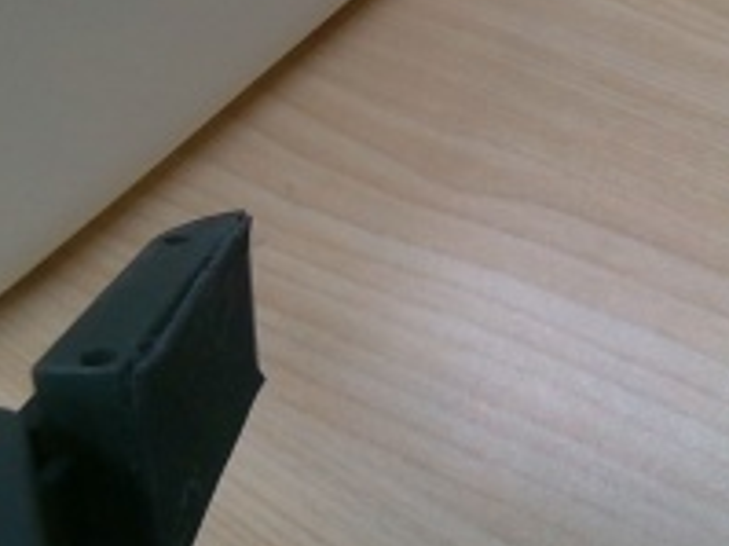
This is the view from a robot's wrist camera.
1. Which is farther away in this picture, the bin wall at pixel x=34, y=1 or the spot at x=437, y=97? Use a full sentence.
When the bin wall at pixel x=34, y=1 and the spot at x=437, y=97 are compared by camera distance, the farther is the spot at x=437, y=97.
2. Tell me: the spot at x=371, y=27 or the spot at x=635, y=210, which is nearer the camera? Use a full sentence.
For the spot at x=371, y=27 versus the spot at x=635, y=210, closer to the camera is the spot at x=635, y=210.
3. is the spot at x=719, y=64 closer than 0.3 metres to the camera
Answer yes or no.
Yes
